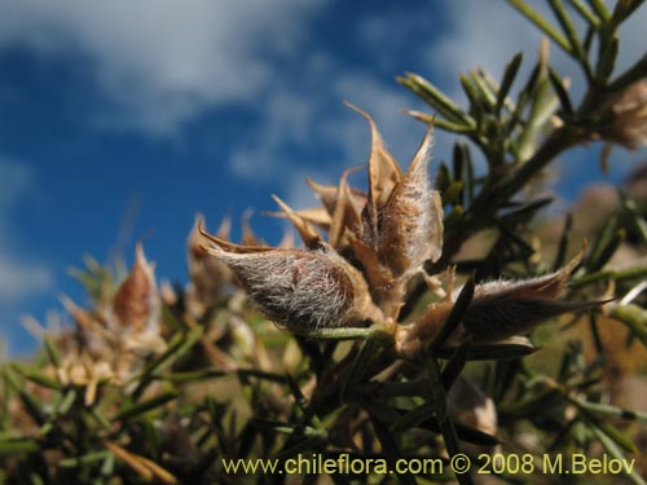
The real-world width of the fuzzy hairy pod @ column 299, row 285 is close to 0.6 cm.
